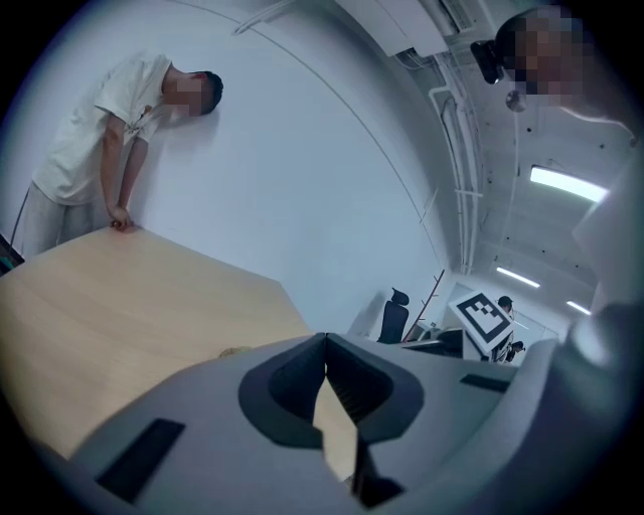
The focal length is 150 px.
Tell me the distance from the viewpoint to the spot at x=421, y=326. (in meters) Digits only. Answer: 3.39
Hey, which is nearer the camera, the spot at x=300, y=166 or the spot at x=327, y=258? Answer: spot at x=300, y=166
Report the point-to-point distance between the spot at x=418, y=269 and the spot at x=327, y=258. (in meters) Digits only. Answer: 1.79
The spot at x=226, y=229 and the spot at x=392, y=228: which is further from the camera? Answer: spot at x=392, y=228
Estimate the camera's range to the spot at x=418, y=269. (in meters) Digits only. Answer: 2.17
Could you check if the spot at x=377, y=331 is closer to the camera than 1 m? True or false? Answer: false
